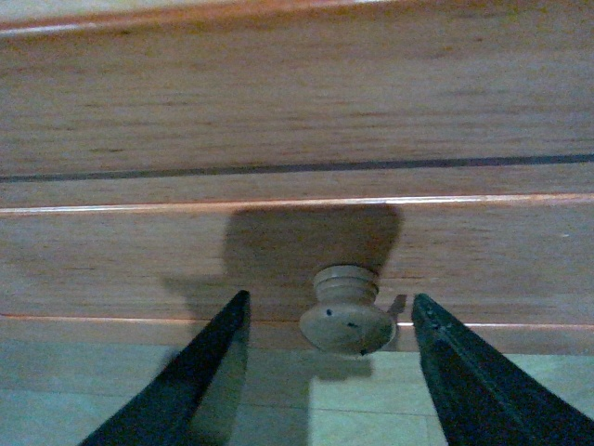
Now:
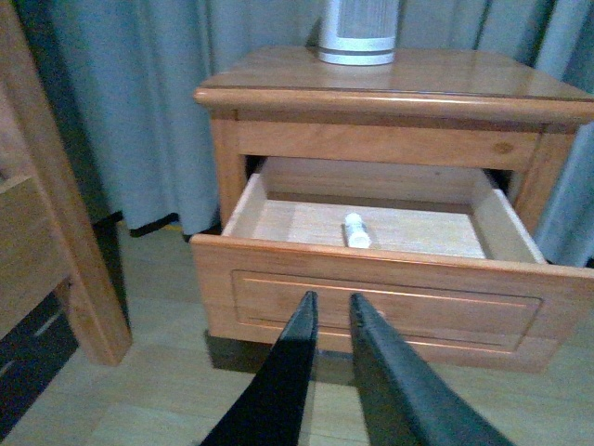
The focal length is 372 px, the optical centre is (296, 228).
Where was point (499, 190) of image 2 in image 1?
out of view
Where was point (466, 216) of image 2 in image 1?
out of view
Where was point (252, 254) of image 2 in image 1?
out of view
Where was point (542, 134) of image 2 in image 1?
out of view
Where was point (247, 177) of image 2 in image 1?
out of view
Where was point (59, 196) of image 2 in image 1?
out of view
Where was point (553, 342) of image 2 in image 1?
out of view
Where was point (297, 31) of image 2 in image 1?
out of view
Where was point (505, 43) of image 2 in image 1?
out of view
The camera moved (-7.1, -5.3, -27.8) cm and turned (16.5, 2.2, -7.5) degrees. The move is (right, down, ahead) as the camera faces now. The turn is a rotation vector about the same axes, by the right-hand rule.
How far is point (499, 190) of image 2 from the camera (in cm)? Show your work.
In image 1: out of view, so can't triangulate
Estimated depth ≈ 50.8 cm
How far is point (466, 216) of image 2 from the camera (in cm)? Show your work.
In image 1: out of view, so can't triangulate
Estimated depth ≈ 58.0 cm
